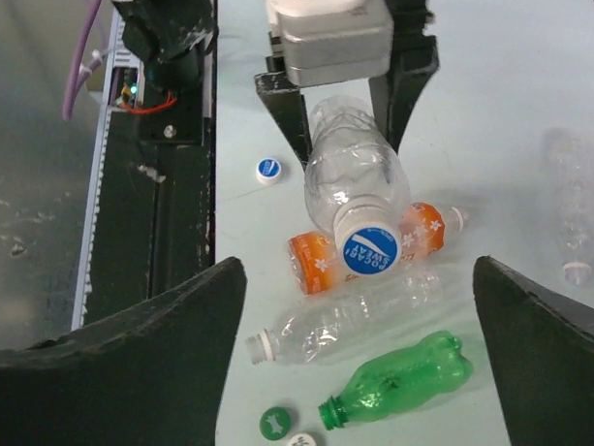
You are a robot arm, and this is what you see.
Physically, the green bottle is about 15.2 cm in length.
The camera is separated from the green bottle by 41.8 cm.
The green bottle measures 5.7 cm across.
